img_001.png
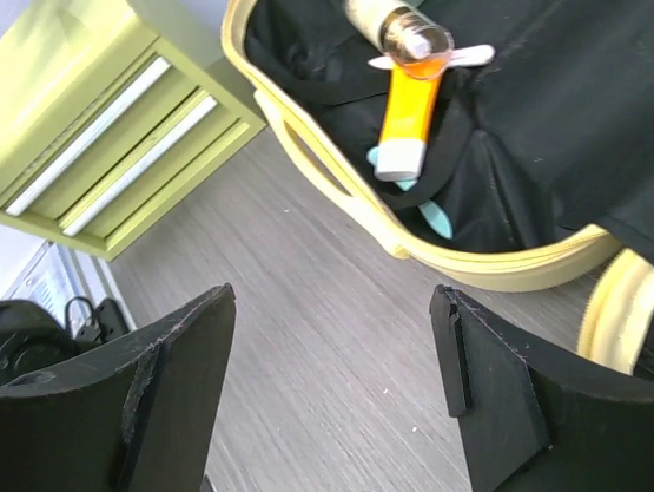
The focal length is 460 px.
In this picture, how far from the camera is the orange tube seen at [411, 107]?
About 35.3 cm
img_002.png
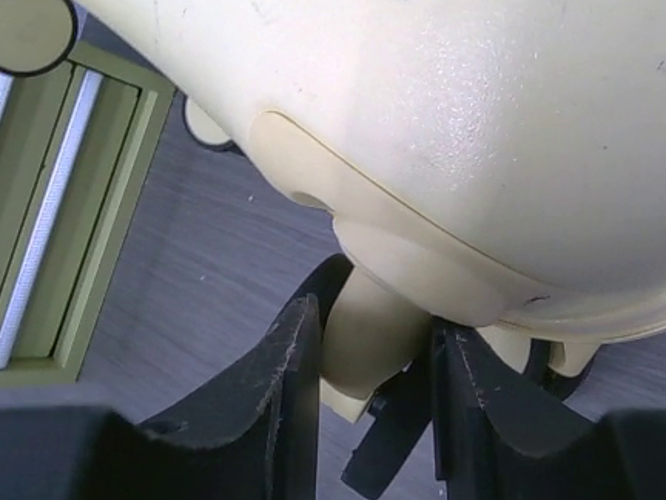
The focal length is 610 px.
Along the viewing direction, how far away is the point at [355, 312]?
About 14.3 cm
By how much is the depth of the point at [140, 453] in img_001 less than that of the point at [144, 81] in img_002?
40.5 cm
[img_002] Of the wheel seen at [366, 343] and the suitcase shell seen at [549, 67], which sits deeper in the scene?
The wheel
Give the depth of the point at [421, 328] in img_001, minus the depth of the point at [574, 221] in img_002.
23.5 cm
